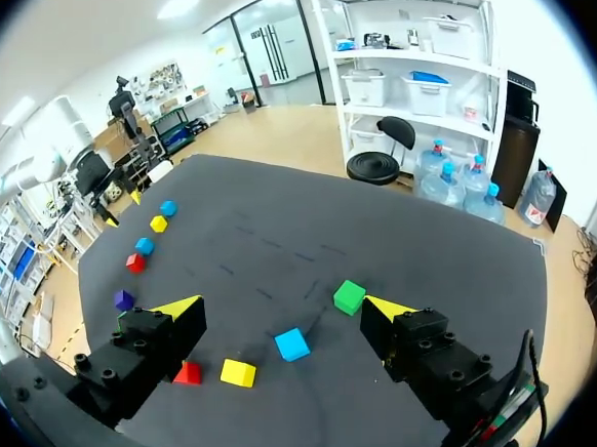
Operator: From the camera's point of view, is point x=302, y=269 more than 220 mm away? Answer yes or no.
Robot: yes
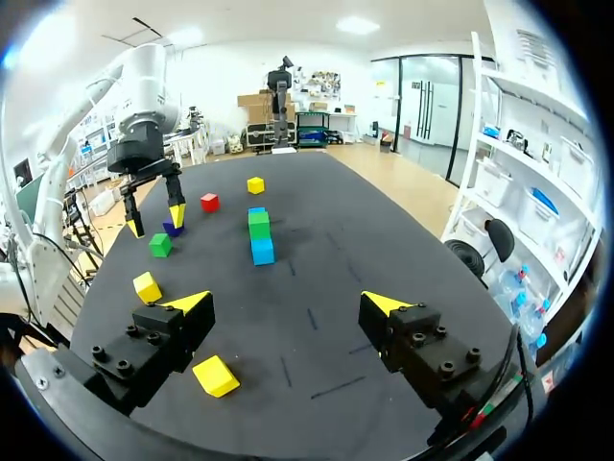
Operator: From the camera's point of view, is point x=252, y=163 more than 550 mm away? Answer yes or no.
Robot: yes
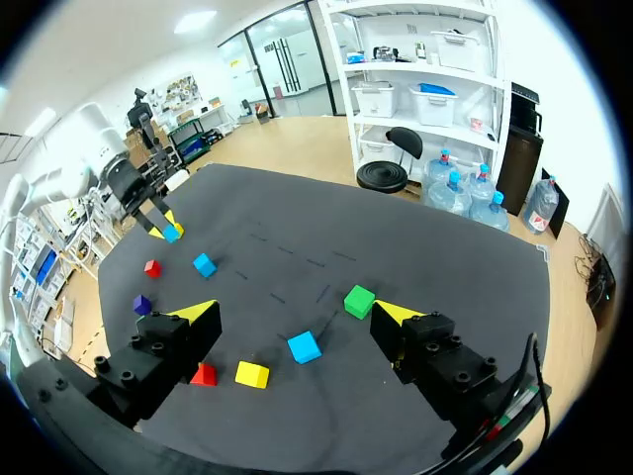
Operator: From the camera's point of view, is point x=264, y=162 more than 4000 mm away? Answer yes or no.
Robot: no
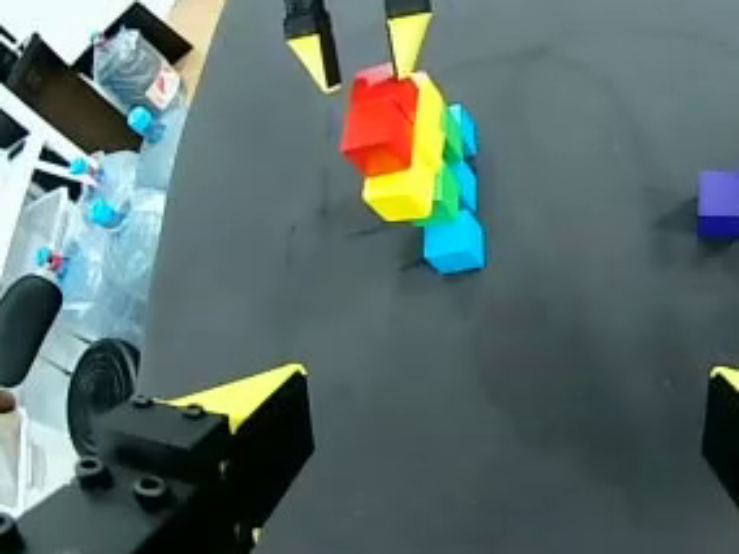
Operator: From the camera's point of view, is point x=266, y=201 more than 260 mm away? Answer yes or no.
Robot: yes
